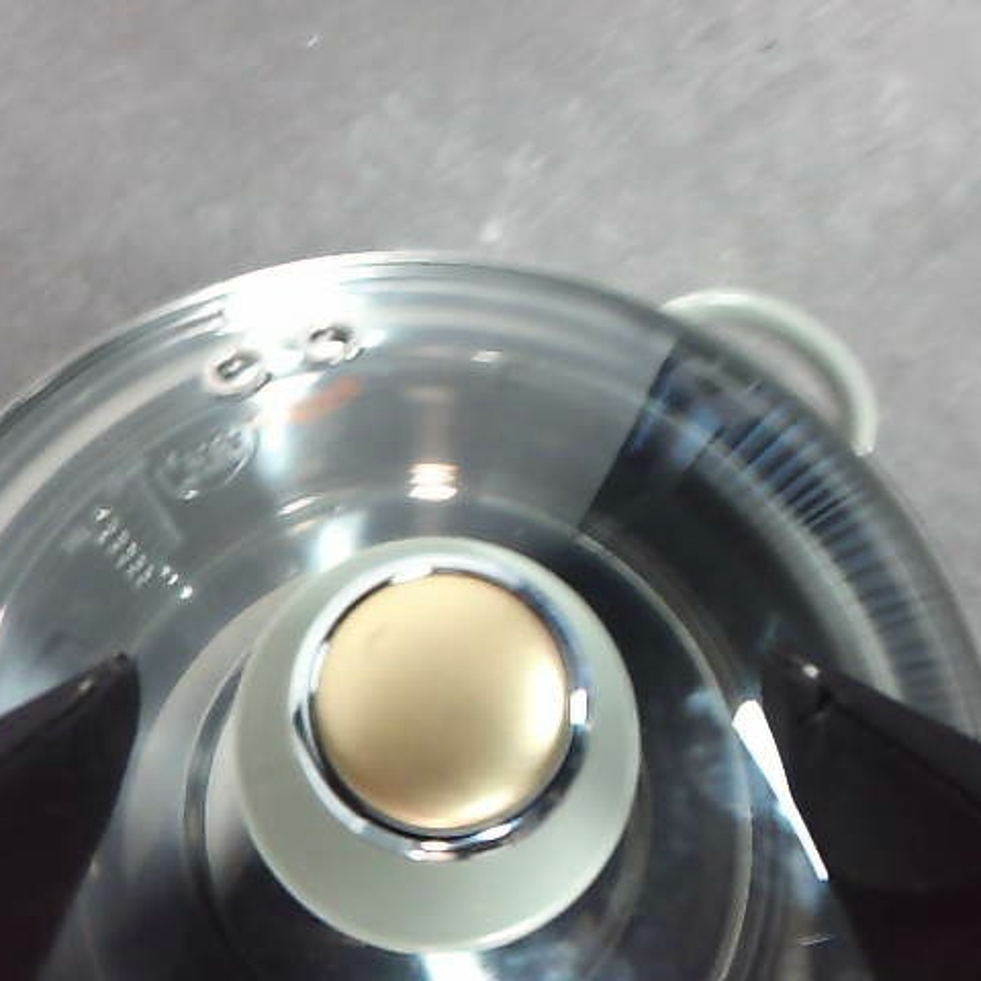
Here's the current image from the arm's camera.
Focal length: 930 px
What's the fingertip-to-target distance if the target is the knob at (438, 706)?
8 mm
